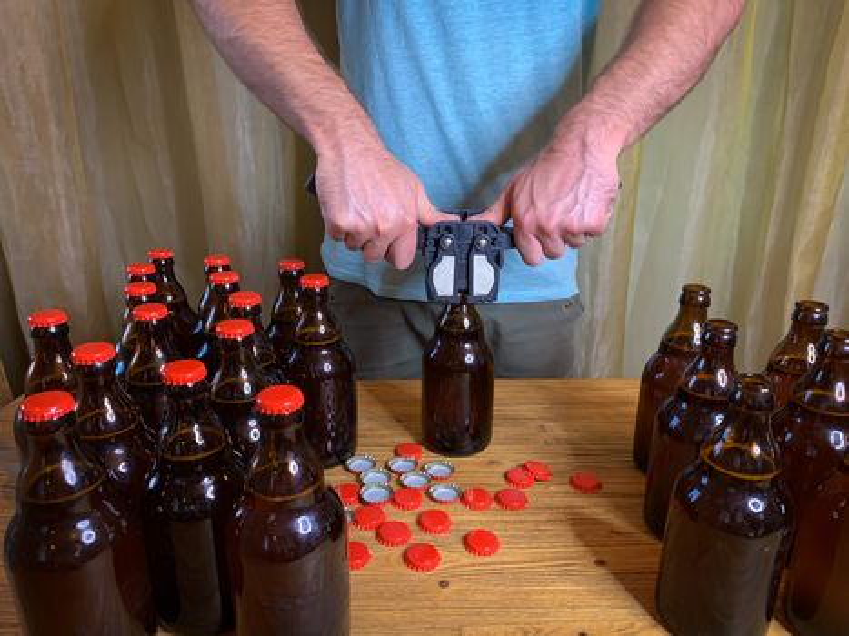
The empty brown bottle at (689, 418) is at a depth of seven hundred sixty-six millimetres.
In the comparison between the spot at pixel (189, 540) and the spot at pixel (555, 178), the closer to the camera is the spot at pixel (189, 540).
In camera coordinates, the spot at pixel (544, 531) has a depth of seven hundred ninety-eight millimetres.
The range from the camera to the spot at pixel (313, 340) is eight hundred eighty-one millimetres.
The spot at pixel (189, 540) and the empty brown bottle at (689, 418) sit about three hundred eighty-eight millimetres from each other.
